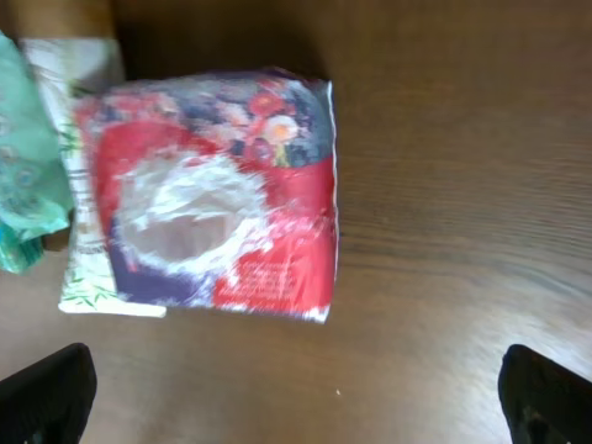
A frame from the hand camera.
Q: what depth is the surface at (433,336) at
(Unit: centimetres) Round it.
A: Approximately 25 centimetres
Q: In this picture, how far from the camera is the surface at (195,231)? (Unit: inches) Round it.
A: Approximately 8 inches
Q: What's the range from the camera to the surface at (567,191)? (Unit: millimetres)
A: Approximately 206 millimetres
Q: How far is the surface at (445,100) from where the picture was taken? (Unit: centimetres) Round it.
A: Approximately 21 centimetres
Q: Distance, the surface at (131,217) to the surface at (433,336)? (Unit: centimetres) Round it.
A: Approximately 19 centimetres
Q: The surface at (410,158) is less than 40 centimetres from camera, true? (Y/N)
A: Y
